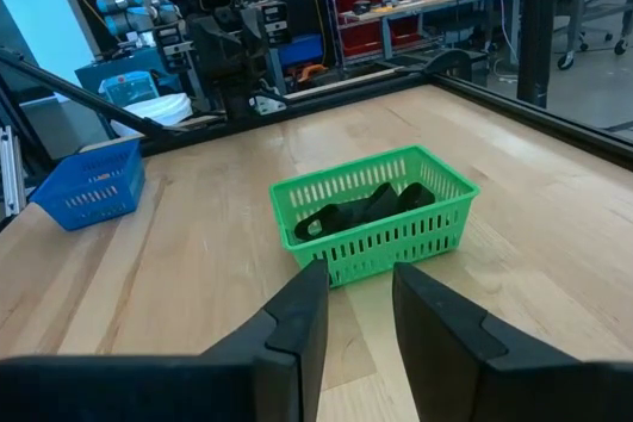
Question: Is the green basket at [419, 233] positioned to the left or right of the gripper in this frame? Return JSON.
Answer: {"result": "right"}

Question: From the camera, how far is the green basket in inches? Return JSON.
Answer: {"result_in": 11.6}

